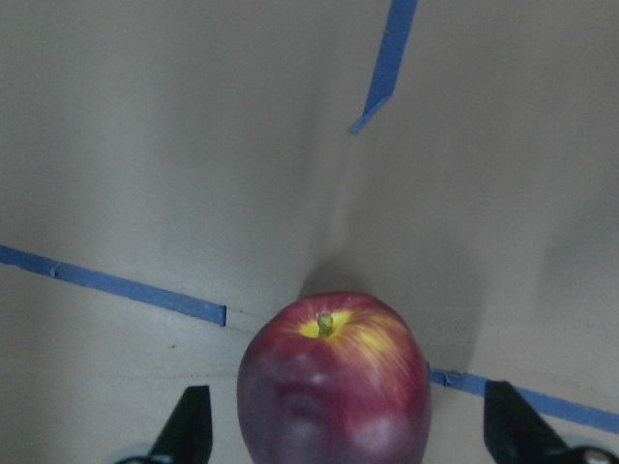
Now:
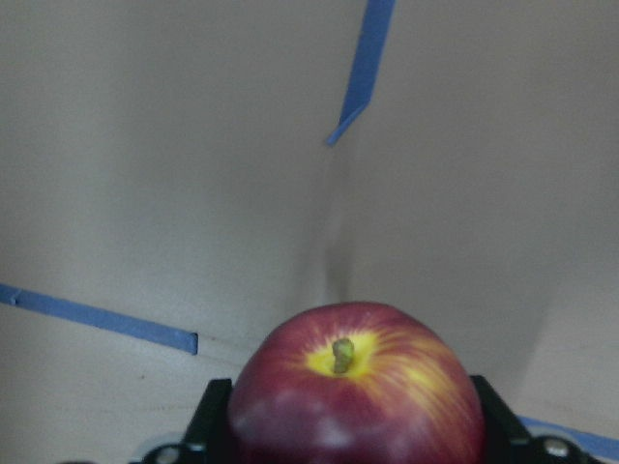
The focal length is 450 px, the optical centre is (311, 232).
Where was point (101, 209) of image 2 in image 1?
[138, 188]
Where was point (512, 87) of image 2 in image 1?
[529, 80]
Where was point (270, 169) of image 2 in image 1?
[298, 154]
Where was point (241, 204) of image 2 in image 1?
[270, 186]
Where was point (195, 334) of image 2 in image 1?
[224, 307]
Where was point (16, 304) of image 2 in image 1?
[56, 275]
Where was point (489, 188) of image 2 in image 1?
[505, 176]
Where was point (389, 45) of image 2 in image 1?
[414, 39]
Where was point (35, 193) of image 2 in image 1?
[76, 173]
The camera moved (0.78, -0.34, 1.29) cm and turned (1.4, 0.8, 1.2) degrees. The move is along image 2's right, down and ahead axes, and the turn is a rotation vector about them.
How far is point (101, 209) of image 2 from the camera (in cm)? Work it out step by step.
In image 1: (138, 188)
Lens distortion: small
Corrected for the turn = (138, 188) rotated by (-1.4, -0.8, -1.2) degrees = (130, 203)
Disparity in x = 130 - 101 = 29 px
Pixels from centre = 130 - 311 = -181 px
Depth = (focal length * move right - pixels from centre * move ahead) / disparity = (450 * 0.78 - (-181) * 1.29) / 29 = (351 - (-233.49)) / 29 = 584.49 / 29 = 20.2 cm
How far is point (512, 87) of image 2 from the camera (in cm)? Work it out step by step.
In image 1: (529, 80)
Lens distortion: small
Corrected for the turn = (529, 80) rotated by (-1.4, -0.8, -1.2) degrees = (517, 89)
Disparity in x = 517 - 512 = 5 px, too small to triangulate
Depth ~ 16.4 cm
